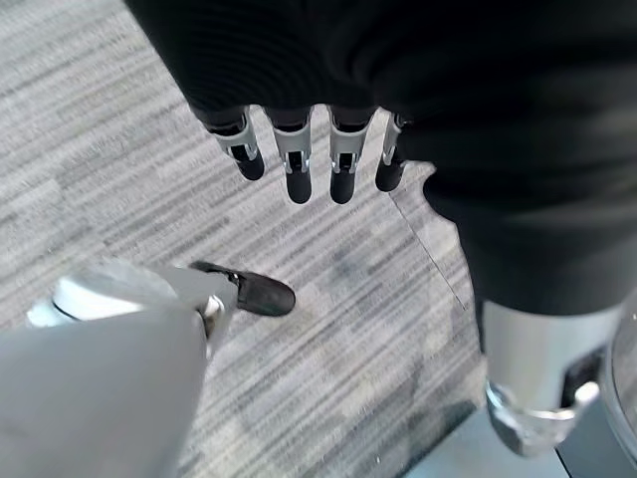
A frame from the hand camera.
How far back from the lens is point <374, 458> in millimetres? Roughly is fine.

~566 millimetres

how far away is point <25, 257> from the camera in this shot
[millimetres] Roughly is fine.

~450 millimetres

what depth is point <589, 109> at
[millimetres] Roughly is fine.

~43 millimetres

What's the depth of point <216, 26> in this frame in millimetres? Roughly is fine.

~62 millimetres

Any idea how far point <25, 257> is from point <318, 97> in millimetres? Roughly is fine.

~569 millimetres

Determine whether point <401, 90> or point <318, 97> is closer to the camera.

point <401, 90>

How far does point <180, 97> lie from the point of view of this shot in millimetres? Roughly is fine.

~502 millimetres

